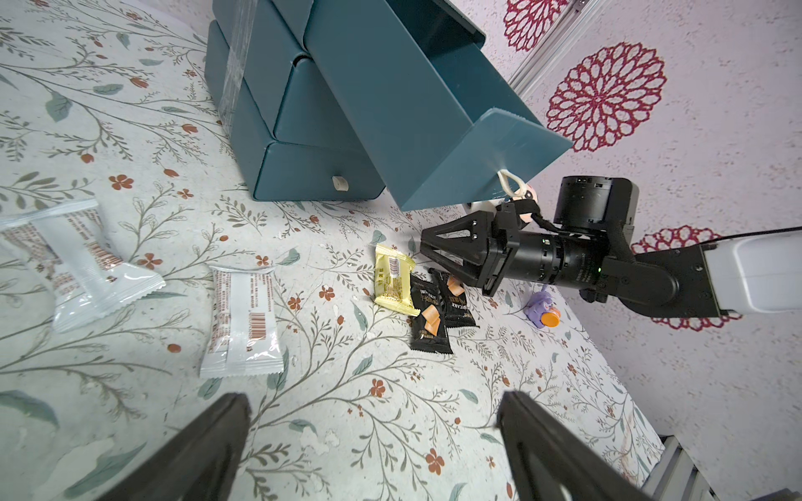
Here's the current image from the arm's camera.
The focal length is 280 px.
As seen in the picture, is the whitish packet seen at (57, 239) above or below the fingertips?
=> above
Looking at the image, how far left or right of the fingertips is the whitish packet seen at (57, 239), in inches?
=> left: 8.0 in
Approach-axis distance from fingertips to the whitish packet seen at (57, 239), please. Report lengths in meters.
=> approximately 0.096 m
